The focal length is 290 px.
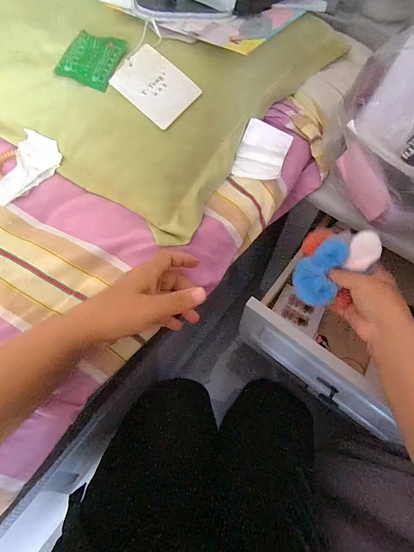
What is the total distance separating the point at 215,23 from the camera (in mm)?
347

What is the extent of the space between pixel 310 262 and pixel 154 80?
292mm

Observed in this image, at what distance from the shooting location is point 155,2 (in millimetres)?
391

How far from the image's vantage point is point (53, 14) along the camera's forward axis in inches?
15.58

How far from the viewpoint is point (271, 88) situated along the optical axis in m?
0.403

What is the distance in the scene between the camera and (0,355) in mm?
225

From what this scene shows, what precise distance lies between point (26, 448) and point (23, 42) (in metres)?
0.501

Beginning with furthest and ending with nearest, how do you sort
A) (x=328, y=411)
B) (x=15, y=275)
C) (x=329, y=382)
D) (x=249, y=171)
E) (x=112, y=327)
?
1. (x=328, y=411)
2. (x=329, y=382)
3. (x=249, y=171)
4. (x=15, y=275)
5. (x=112, y=327)

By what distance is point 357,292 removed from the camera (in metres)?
0.348

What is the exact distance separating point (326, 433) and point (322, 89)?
0.573 m

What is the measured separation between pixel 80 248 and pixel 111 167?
0.105 meters

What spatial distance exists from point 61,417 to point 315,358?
31.2cm

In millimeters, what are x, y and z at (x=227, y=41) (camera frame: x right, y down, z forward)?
(24, -273, 335)

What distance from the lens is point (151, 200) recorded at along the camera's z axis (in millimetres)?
339

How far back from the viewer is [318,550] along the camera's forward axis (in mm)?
424

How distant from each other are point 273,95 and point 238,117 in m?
0.093

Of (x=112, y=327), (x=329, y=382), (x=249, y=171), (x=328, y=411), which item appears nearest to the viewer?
(x=112, y=327)

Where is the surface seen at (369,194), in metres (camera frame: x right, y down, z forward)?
(0.194, -0.097, 0.345)

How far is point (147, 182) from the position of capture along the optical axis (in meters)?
0.334

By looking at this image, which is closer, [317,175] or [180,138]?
[180,138]

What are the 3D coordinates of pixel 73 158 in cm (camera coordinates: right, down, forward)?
(-17.4, -15.2, 37.4)

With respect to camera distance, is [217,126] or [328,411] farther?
[328,411]

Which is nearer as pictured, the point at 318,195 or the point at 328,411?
the point at 318,195
